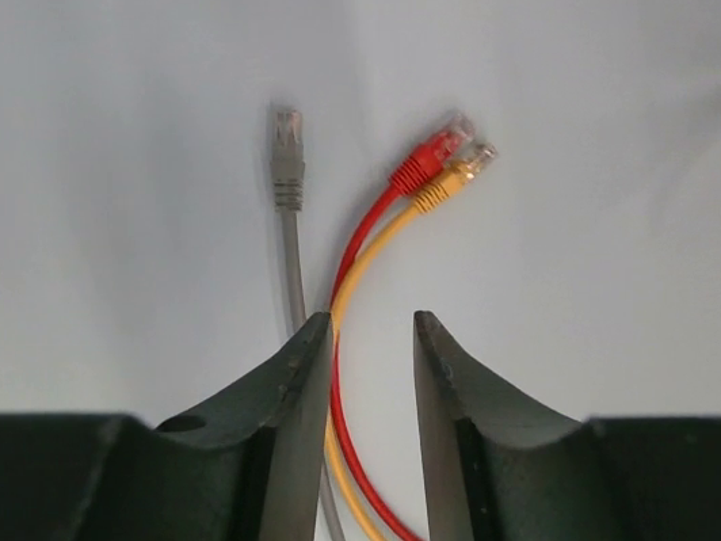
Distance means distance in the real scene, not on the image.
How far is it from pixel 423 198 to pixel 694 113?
0.450 ft

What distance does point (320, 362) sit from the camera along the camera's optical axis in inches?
4.83

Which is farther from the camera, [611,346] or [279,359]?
[611,346]

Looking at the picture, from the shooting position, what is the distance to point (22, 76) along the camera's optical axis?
0.709ft

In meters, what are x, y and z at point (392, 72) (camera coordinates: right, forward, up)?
(0.014, 0.227, 0.086)

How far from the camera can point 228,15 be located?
0.714 ft

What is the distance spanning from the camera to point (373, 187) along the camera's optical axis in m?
0.236

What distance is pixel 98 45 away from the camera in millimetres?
216

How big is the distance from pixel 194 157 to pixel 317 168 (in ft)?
0.173

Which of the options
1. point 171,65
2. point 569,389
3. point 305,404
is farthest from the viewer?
point 569,389

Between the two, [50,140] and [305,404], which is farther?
[50,140]

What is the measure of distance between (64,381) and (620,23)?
0.975 feet

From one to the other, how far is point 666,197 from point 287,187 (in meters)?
0.179

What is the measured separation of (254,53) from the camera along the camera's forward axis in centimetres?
22.1

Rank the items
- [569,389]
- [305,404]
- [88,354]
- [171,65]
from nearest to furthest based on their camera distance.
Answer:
[305,404] < [171,65] < [88,354] < [569,389]

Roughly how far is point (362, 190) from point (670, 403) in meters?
0.194

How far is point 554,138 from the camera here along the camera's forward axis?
0.781 feet

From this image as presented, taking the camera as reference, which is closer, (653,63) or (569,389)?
(653,63)

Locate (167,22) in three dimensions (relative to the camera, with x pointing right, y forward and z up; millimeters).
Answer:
(-79, 216, 102)

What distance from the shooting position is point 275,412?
0.263 feet

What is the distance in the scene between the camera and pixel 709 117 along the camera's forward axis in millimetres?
241

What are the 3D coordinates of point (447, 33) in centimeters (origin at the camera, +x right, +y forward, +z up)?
(3.8, 22.6, 10.3)

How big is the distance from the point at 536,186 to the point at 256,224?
5.05 inches
